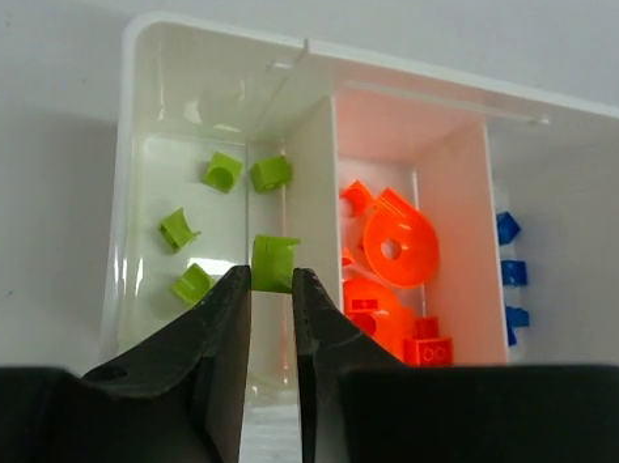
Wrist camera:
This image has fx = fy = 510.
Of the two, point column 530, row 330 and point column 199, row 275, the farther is point column 530, row 330.
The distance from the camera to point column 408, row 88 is 23 centimeters.
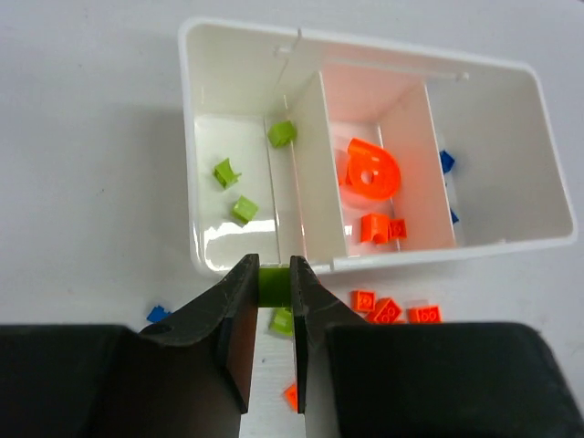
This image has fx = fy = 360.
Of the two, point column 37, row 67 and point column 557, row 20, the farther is point column 557, row 20.
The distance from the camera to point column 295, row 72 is 24 centimeters.
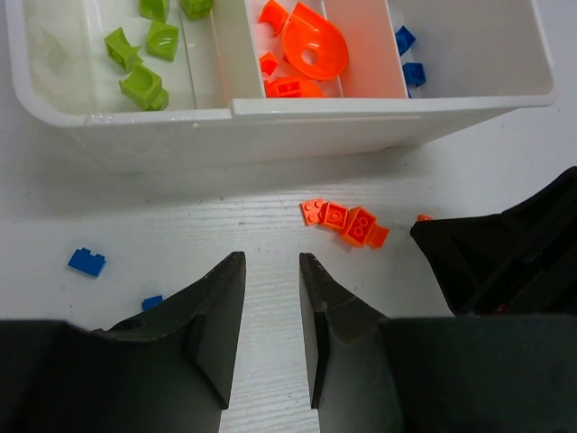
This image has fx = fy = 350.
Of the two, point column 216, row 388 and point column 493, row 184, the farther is point column 493, row 184.
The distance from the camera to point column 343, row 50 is 24 centimeters.
